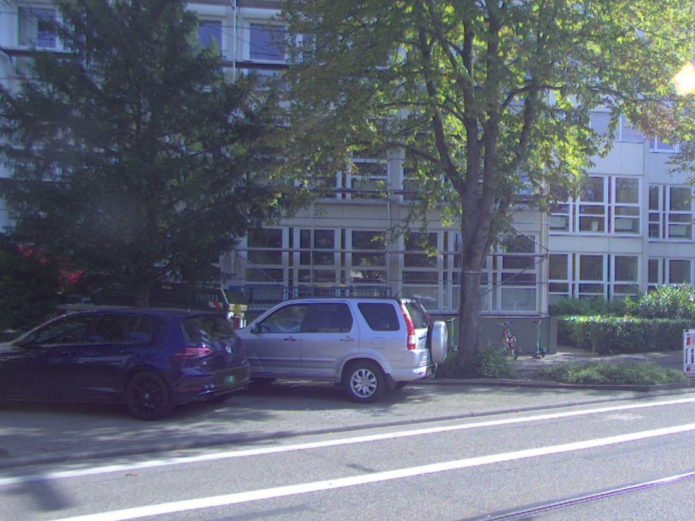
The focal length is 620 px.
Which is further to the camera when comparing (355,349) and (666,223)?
(666,223)

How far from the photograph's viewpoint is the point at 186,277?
14.6m

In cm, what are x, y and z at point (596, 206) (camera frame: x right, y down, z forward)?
(1222, -259, 2938)

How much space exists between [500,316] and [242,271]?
923 cm

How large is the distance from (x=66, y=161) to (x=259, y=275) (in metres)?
13.1

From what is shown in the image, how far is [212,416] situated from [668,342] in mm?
19314

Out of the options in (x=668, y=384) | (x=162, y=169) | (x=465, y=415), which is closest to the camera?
(x=465, y=415)

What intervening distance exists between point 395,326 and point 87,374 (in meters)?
4.36

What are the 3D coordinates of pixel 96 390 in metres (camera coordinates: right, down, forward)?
(-3.27, 1.68, 8.81)

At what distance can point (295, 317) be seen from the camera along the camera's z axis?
10.9 metres

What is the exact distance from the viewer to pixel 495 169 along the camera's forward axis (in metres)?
12.1

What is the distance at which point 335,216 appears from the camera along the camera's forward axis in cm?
2250

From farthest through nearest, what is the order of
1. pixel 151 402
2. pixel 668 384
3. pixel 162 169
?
1. pixel 162 169
2. pixel 668 384
3. pixel 151 402

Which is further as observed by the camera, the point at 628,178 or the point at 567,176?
the point at 628,178

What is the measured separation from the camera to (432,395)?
10043 millimetres

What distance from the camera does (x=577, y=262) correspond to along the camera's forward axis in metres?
34.5

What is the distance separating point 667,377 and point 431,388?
4714mm

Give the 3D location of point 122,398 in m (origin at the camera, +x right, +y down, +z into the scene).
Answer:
(-2.96, 1.80, 8.84)

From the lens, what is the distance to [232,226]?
47.6ft

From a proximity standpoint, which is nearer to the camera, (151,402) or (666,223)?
(151,402)

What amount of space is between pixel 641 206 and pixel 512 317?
12846 millimetres

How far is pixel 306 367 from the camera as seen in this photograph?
406 inches

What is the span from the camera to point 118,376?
8.85 metres
